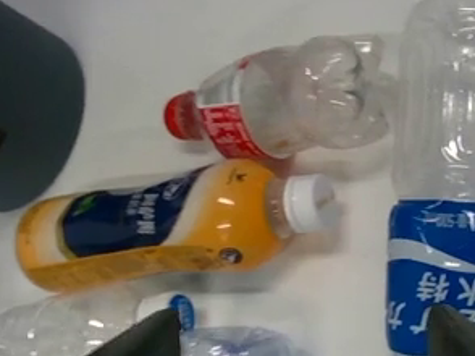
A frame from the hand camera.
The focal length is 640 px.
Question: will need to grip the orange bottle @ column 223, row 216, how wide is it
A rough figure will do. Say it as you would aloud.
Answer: Fifty-one millimetres.

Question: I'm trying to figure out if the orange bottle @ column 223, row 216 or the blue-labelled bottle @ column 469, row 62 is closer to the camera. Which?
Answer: The blue-labelled bottle.

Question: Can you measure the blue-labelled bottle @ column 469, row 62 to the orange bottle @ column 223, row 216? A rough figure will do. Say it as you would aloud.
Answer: One hundred forty-four millimetres.

